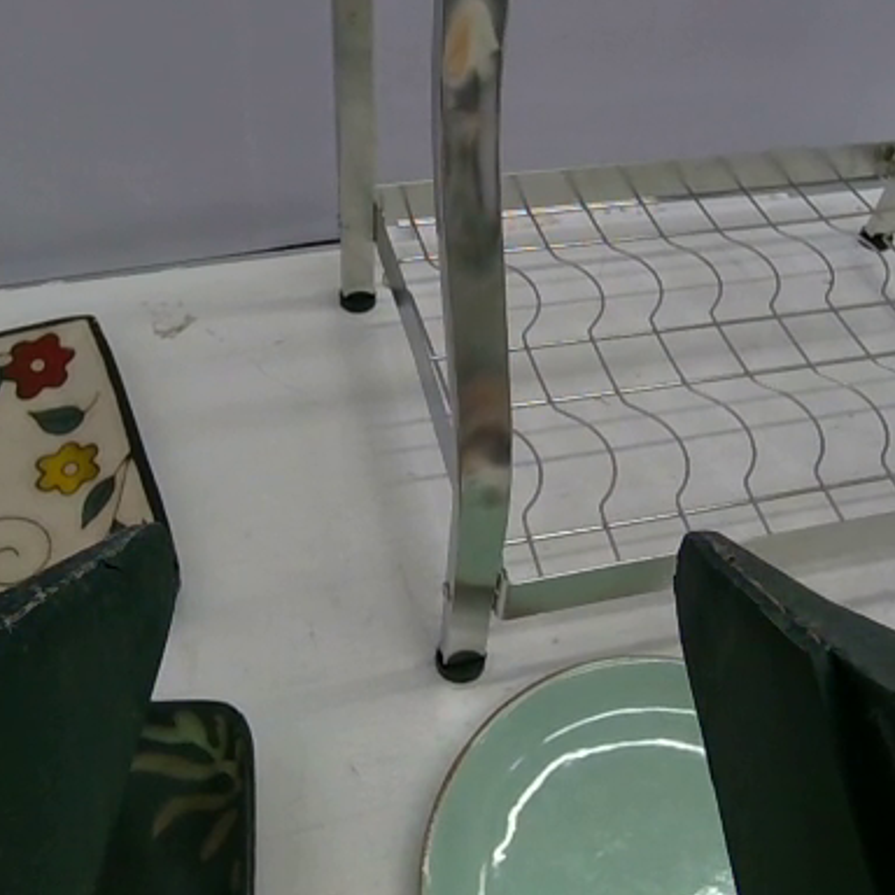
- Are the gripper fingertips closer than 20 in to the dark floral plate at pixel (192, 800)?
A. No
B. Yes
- B. Yes
